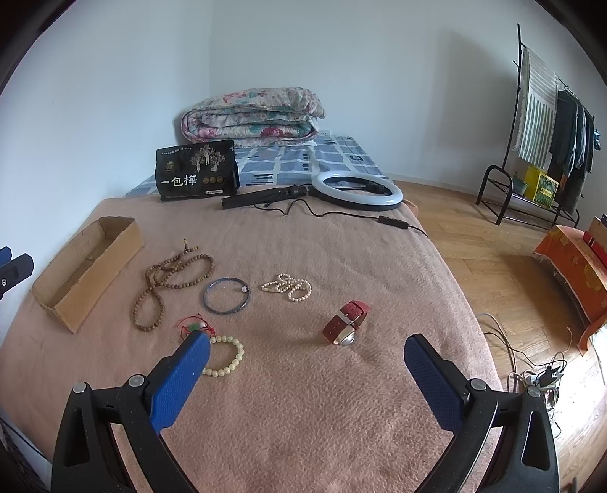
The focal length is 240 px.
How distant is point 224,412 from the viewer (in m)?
0.188

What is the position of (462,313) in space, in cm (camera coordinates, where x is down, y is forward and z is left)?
(10.2, 29.9, -25.3)

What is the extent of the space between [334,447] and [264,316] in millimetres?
184

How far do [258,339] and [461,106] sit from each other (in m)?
2.032

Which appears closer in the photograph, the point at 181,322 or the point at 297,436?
the point at 297,436

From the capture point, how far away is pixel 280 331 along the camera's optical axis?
0.276 meters

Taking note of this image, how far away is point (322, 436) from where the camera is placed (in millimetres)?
174

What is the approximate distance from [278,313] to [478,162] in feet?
6.980

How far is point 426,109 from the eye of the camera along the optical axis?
1.349 metres

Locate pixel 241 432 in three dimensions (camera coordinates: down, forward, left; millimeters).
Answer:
(183, 173, 63)

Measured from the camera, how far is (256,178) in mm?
741

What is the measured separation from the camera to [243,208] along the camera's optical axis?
21.26 inches

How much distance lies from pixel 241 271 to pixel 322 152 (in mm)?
874

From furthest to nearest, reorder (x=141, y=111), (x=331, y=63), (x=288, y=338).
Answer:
1. (x=331, y=63)
2. (x=141, y=111)
3. (x=288, y=338)

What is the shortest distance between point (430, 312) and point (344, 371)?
164 mm

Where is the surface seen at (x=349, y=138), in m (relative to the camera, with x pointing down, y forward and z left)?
(-0.727, 1.436, -0.305)

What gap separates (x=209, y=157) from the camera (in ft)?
1.801

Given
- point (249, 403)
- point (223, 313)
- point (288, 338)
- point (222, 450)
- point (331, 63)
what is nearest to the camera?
point (222, 450)

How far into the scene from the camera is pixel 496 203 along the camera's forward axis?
1.577 metres

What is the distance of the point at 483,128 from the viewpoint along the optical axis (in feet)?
4.361

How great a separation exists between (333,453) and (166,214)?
1.950ft

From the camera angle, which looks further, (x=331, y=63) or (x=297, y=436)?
(x=331, y=63)

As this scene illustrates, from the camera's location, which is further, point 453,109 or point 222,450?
point 453,109
